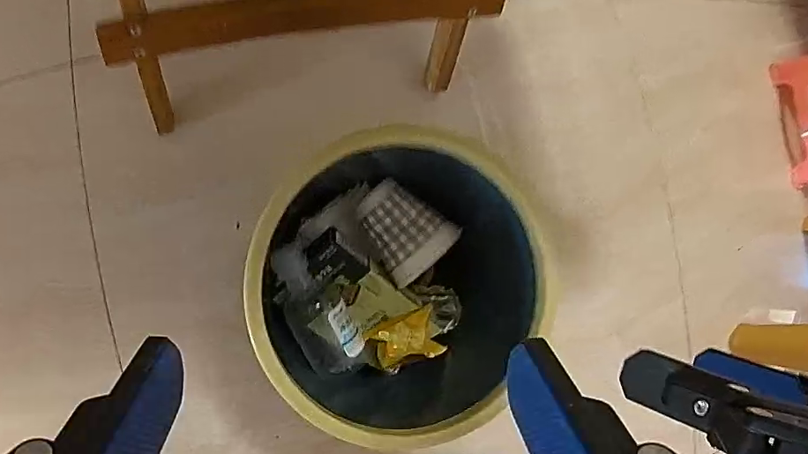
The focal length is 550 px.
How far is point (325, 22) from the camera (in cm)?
50.8
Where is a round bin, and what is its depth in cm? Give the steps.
Pixel: (436, 400)
Edge pixels: (366, 131), (424, 445)
Size in the image = √((424 − 366)² + (445 − 131)²) = 319 px
True size ≈ 23.8 cm
Depth = focal length × true size / size in the image = 550 × 23.8 / 319 = 41.0 cm
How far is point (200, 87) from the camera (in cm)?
62.2
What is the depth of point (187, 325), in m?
0.59
